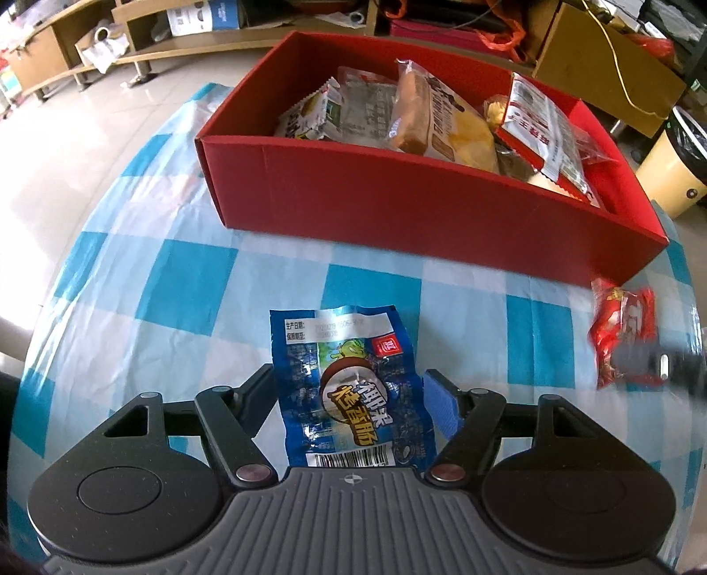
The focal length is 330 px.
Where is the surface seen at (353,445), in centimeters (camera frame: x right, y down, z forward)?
(0.0, 6.0, 12.7)

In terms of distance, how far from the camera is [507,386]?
0.168m

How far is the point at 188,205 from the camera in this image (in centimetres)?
20.2

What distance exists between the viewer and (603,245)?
0.153 meters

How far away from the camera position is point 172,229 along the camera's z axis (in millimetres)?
194

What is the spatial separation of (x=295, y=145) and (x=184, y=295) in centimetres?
10.8

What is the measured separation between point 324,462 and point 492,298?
0.134m

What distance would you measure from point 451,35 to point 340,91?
649 millimetres

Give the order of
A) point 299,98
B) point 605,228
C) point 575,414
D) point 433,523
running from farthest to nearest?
point 299,98 → point 605,228 → point 575,414 → point 433,523

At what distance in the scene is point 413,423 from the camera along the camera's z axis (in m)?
0.135

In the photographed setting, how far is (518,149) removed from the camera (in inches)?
5.48

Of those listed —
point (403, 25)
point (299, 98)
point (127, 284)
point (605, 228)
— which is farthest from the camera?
point (403, 25)

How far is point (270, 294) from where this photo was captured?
180 mm

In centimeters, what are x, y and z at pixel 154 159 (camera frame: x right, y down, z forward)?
(-16.6, -11.7, 22.3)

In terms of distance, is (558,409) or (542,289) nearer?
(558,409)

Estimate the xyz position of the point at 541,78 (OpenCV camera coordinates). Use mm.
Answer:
(462, -539, 575)

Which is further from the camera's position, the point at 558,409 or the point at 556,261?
the point at 556,261

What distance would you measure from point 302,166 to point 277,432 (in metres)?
0.129

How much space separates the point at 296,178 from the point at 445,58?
197 mm

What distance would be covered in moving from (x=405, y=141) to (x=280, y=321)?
0.119 meters

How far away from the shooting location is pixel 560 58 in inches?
19.74

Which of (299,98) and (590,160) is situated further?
(299,98)

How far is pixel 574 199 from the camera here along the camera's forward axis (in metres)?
0.135
